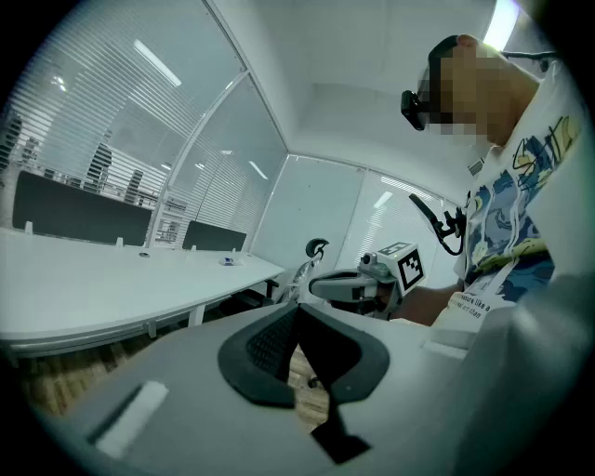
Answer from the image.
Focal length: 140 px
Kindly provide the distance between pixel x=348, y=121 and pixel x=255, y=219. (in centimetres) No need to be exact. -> About 203 cm
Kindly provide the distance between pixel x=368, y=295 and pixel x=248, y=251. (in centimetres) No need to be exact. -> About 178 cm
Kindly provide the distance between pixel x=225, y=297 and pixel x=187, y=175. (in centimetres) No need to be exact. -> About 84 cm
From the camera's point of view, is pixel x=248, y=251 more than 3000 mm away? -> No
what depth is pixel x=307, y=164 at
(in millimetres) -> About 1794 mm
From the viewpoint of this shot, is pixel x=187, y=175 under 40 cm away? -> No
